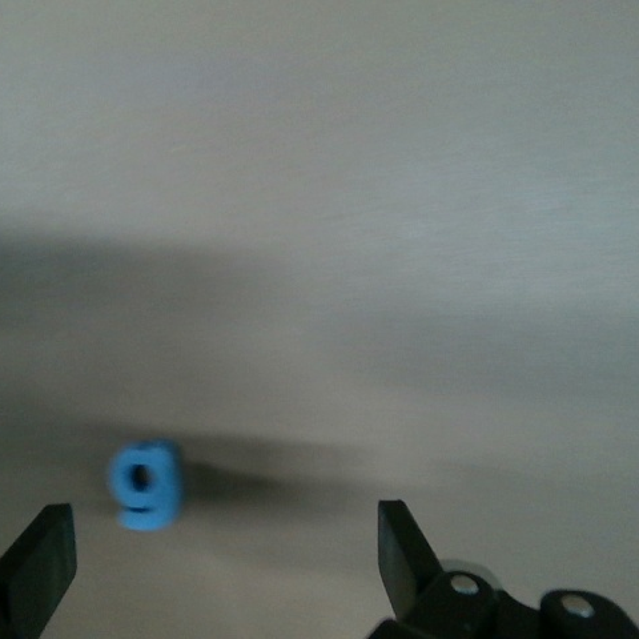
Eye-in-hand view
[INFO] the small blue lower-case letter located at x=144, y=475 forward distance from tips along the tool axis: 3.6 cm
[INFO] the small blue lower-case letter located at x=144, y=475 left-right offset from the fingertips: 3.4 cm to the left
